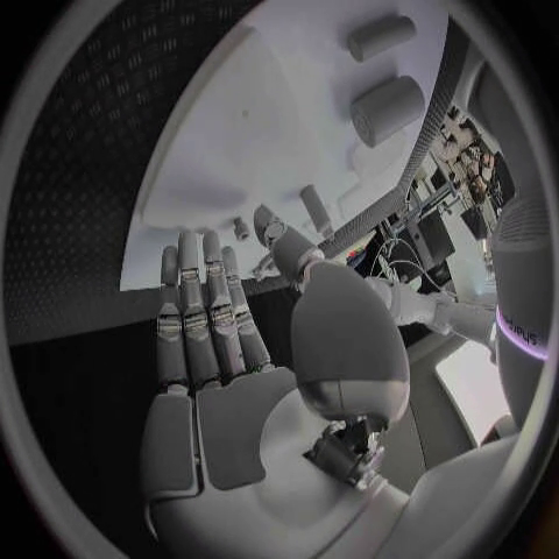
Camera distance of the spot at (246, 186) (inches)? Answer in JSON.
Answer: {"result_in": 4.2}
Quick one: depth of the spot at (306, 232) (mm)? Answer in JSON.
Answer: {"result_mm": 264}
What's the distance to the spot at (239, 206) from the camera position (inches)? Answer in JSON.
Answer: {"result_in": 4.8}
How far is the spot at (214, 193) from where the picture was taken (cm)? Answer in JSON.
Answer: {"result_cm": 9.7}
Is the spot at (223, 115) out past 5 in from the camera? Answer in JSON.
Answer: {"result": false}
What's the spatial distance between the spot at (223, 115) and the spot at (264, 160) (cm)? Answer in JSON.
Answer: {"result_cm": 4.1}
